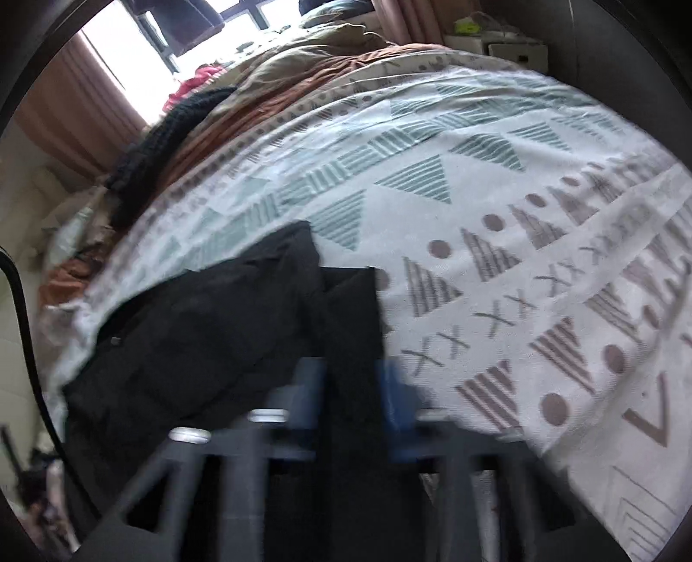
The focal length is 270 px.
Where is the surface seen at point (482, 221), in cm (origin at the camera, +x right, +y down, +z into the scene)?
(8.9, -5.1, 15.8)

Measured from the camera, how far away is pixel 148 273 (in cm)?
32.5

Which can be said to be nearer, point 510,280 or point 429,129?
point 510,280

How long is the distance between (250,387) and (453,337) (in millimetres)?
119

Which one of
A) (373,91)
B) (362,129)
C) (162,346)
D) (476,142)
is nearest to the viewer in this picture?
(162,346)

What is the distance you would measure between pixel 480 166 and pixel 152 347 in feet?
1.011

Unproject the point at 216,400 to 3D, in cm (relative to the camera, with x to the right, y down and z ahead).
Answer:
(-8.5, 6.6, 14.7)

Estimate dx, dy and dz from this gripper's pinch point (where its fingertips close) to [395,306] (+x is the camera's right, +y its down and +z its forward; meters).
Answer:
(0.026, -0.031, 0.024)

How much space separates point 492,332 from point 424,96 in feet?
1.114

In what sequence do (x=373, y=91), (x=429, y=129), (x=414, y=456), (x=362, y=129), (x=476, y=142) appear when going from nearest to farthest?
(x=414, y=456), (x=476, y=142), (x=429, y=129), (x=362, y=129), (x=373, y=91)

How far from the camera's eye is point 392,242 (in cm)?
17.9

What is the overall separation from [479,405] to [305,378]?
81mm

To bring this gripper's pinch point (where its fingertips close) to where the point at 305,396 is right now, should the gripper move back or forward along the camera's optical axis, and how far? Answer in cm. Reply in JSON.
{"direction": "back", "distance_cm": 4.2}

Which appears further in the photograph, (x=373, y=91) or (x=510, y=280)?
(x=373, y=91)

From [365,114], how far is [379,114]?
22 millimetres

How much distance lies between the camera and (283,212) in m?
0.251

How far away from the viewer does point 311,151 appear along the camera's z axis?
0.300 m

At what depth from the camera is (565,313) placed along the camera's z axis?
0.351ft

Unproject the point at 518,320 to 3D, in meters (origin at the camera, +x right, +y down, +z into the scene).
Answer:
(0.088, 0.012, 0.119)

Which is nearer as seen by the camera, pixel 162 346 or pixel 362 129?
pixel 162 346

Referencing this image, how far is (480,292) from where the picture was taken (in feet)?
0.446

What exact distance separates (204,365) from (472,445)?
16.1 centimetres

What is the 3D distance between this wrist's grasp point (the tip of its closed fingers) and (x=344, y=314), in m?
0.032

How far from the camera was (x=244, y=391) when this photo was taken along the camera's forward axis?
14.5 cm

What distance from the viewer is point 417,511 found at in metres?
0.083

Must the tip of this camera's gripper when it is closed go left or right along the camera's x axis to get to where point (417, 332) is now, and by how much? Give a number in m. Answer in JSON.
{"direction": "right", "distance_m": 0.036}

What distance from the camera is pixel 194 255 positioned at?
28.5 centimetres
